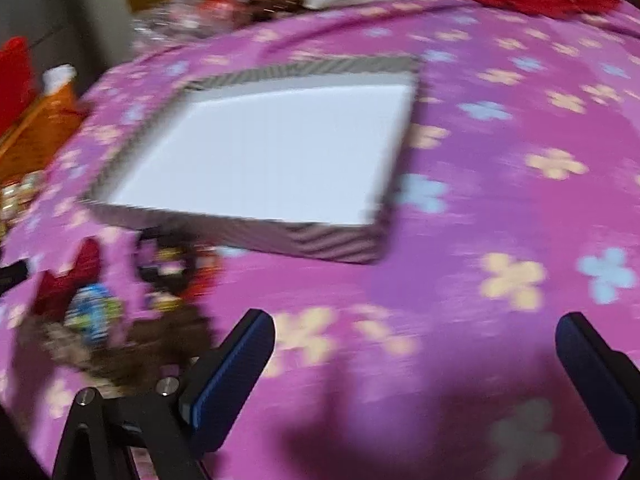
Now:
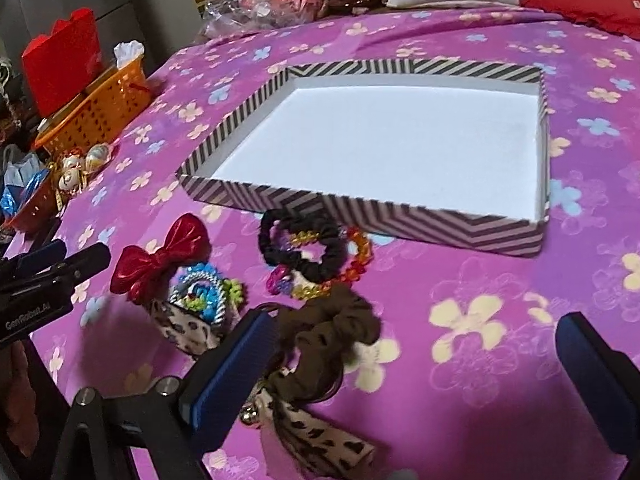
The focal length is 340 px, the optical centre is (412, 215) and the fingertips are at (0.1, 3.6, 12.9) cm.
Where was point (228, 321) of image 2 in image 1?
[110, 336]
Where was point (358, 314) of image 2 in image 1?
[194, 328]
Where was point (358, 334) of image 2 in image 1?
[187, 348]
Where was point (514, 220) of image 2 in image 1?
[327, 227]
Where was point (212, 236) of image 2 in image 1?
[109, 256]
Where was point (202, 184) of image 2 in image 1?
[100, 207]
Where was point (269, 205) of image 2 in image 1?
[145, 225]
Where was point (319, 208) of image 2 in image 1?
[181, 225]
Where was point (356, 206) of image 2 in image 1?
[204, 221]
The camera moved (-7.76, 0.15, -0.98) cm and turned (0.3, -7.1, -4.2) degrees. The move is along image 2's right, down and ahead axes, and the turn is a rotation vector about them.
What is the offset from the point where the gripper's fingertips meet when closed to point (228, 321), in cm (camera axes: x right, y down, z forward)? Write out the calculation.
In image 1: (110, 336)
Lens distortion: too large to triangulate
Depth: about 19.2 cm
Right of the camera: about -12.1 cm
Down from the camera: about 7.0 cm
Offset = (right, down, depth) - fingertips = (-12.1, 7.0, 19.2) - (0.1, 3.6, 12.9) = (-12.2, 3.4, 6.3) cm
Would closing now pinch that exact spot? no
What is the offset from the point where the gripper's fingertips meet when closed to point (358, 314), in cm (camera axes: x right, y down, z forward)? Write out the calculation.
In image 1: (194, 328)
Lens distortion: too large to triangulate
Depth: about 18.1 cm
Right of the camera: about -3.0 cm
Down from the camera: about 5.5 cm
Offset = (right, down, depth) - fingertips = (-3.0, 5.5, 18.1) - (0.1, 3.6, 12.9) = (-3.1, 1.9, 5.2) cm
Would closing now pinch that exact spot? no
